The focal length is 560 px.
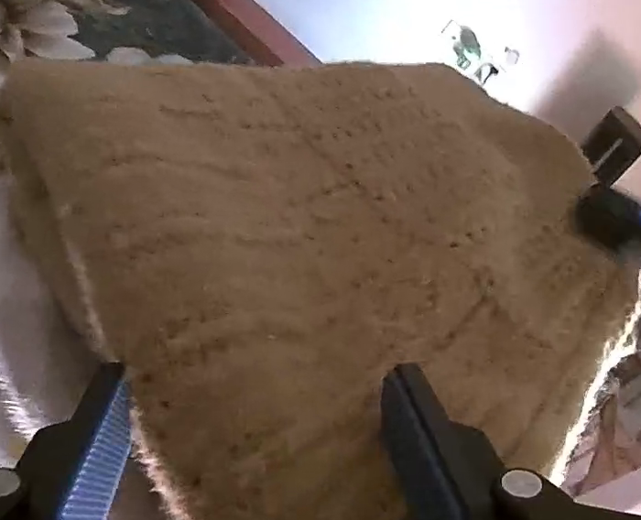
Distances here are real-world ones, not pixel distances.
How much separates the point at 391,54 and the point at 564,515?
6.161 ft

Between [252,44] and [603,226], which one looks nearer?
[603,226]

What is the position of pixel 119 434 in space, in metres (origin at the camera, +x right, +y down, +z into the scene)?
(-0.039, 0.035, 0.104)

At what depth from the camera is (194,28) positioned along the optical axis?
0.708 meters

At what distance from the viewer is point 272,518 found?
107 mm

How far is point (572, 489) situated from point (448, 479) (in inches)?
52.09

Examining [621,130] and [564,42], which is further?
[564,42]

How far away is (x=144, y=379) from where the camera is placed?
0.117m

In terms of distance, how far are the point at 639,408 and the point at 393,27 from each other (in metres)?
1.495

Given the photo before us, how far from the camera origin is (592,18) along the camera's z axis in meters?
1.435

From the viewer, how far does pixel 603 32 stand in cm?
143.4

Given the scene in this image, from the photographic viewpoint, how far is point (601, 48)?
145.7 centimetres

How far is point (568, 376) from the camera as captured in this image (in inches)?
6.53

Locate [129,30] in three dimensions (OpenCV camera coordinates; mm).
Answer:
(-223, -273, 606)

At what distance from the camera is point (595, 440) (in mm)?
1268

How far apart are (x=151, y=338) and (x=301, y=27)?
2.003 meters

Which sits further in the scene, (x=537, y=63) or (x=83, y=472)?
(x=537, y=63)
